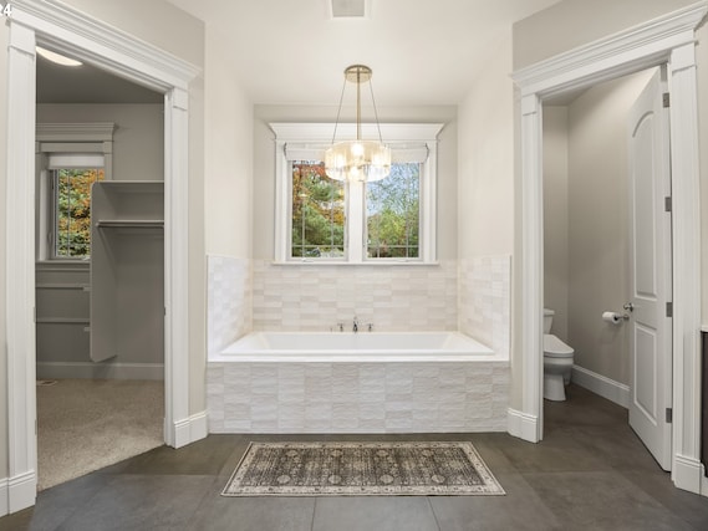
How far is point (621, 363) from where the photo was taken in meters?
3.32

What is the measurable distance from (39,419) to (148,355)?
107cm

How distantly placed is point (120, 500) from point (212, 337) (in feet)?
3.52

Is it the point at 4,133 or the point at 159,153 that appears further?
the point at 159,153

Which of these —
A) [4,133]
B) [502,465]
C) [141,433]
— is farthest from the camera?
[141,433]

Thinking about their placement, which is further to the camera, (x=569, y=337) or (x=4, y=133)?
(x=569, y=337)

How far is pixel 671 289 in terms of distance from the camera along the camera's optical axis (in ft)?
7.13

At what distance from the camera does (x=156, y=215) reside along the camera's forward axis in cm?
377

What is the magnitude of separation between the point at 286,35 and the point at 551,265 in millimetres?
3196

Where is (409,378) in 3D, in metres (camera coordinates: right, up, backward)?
(0.38, -0.77, -2.72)

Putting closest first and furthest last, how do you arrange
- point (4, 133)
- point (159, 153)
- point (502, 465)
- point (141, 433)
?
point (4, 133) < point (502, 465) < point (141, 433) < point (159, 153)

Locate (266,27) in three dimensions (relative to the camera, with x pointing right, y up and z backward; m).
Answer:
(-0.59, 1.62, -2.71)

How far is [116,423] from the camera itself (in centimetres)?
284

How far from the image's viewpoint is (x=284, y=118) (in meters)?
3.90

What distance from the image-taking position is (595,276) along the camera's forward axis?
3.64 meters

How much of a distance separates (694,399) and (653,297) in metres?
0.62

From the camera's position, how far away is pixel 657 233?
2.31 meters

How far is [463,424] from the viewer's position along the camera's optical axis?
2720mm

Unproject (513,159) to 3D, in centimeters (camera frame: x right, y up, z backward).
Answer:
(107, 71, -268)

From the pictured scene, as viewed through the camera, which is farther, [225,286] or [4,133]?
[225,286]

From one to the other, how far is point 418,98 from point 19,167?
3098 mm

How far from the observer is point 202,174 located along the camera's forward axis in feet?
8.70

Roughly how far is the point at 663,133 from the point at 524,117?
761mm
